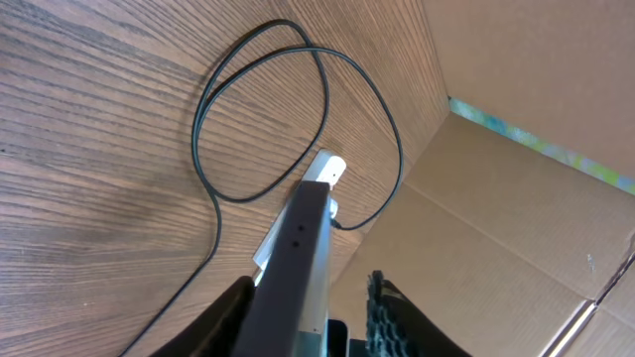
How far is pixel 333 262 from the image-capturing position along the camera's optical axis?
77.4 cm

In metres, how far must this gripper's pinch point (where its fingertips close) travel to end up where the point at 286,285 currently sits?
0.016

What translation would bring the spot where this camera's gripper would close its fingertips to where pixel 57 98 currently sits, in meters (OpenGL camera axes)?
(-0.177, 0.088, -0.122)

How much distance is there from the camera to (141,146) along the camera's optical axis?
278 mm

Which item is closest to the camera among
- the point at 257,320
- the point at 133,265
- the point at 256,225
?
the point at 257,320

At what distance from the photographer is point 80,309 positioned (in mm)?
321

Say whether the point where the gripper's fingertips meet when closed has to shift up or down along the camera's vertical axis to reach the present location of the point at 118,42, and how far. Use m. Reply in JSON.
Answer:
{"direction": "up", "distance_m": 0.130}

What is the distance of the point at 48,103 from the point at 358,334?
2.545 ft

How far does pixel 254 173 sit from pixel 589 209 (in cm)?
65.7

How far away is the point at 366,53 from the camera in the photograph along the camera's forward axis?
0.438m

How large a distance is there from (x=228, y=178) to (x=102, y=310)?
0.193m

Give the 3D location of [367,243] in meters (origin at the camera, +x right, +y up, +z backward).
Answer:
(0.126, -0.166, -0.833)

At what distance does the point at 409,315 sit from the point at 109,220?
306mm

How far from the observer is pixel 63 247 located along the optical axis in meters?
0.274

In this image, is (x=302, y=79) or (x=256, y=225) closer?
(x=302, y=79)

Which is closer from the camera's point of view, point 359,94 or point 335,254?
point 359,94

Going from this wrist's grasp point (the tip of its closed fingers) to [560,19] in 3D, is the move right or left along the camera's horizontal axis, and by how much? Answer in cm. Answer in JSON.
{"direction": "right", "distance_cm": 27.2}

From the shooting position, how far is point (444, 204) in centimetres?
76.1

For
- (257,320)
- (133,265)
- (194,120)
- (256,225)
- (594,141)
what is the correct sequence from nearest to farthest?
(257,320) → (194,120) → (133,265) → (256,225) → (594,141)

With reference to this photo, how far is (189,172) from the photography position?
0.329 meters

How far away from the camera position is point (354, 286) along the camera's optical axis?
824 millimetres

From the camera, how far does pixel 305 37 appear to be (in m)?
0.344

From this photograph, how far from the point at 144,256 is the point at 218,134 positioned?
0.154 metres

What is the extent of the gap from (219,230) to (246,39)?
0.228 m

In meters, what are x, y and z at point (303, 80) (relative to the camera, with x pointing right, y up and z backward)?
(-0.018, 0.115, -0.378)

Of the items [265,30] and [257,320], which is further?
[265,30]

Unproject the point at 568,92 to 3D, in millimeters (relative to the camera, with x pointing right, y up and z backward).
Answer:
(366, 127, -468)
